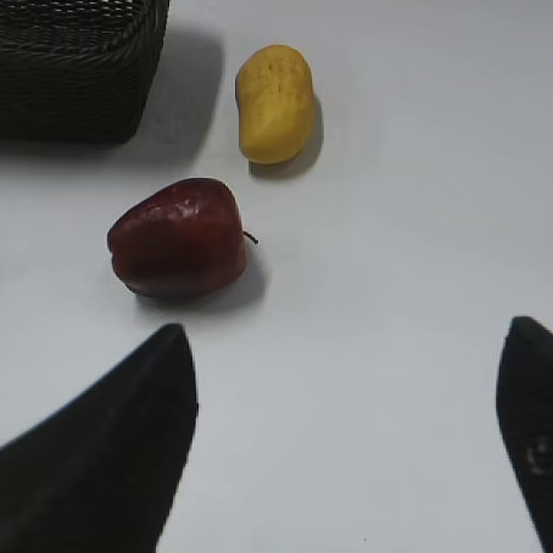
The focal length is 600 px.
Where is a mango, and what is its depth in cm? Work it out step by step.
Pixel: (274, 102)
Endpoints: (237, 108), (316, 101)
Size in pixels = sqrt((316 - 237)**2 + (108 - 101)**2) = 79 px
Physical size ~ 6.2 cm
Depth = focal length * physical size / size in pixels = 600 * 6.2 / 79 = 47.1 cm
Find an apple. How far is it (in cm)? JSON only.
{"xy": [180, 238], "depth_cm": 34.8}
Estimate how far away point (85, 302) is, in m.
0.39
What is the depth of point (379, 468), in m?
0.34
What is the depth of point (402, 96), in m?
0.54
